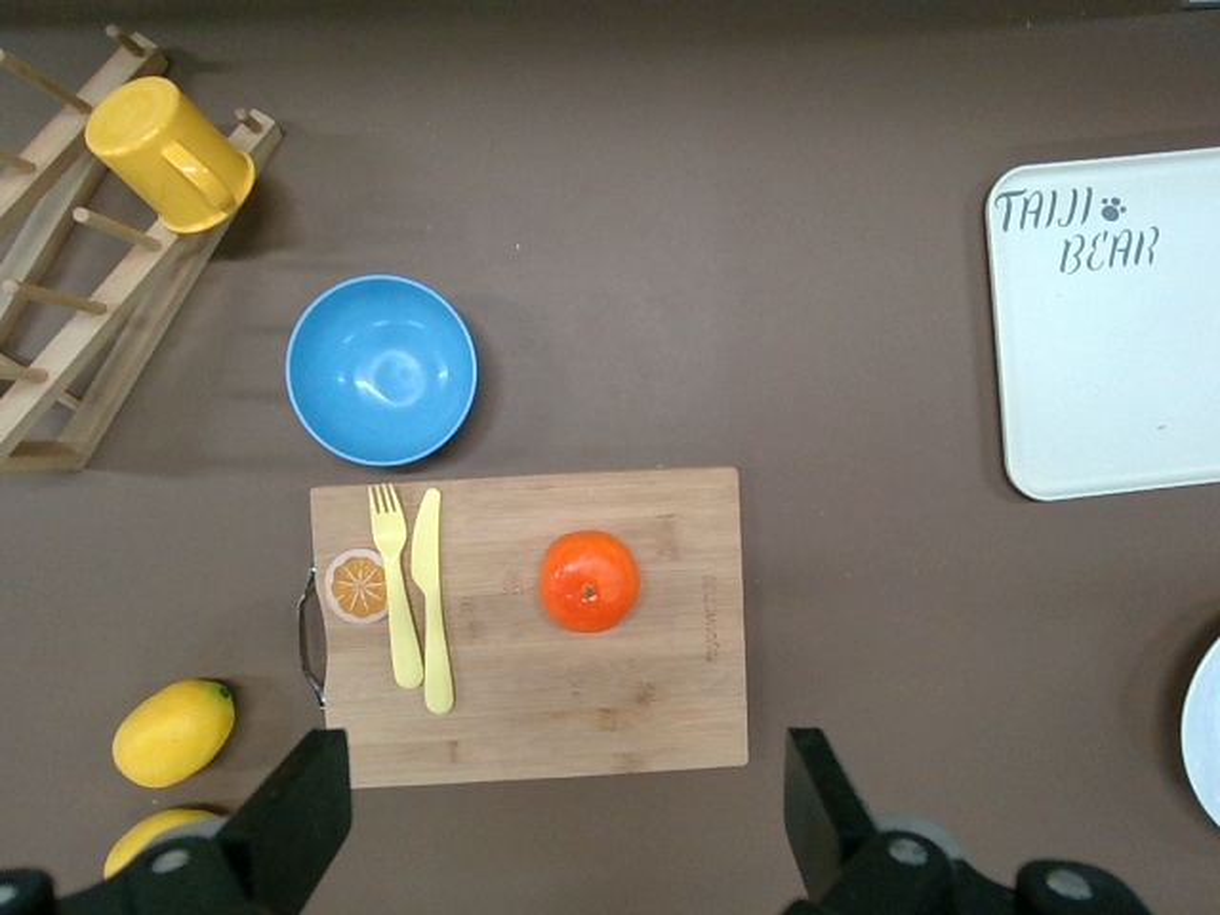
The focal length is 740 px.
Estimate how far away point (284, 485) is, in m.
0.58
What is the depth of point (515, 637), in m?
0.57
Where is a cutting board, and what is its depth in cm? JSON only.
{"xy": [637, 696], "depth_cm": 57.7}
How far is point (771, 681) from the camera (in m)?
0.60
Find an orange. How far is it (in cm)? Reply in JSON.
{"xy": [591, 572], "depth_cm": 52.3}
